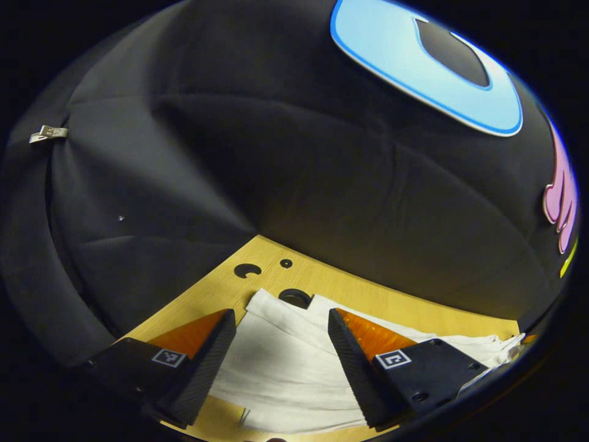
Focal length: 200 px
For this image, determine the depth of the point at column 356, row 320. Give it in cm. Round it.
12 centimeters
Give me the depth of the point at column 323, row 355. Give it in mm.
184 millimeters
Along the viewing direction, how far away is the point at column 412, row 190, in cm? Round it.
21 centimeters
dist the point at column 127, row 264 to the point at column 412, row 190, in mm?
542 millimeters
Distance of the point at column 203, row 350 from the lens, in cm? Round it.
7 centimeters
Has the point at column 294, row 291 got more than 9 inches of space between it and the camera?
yes
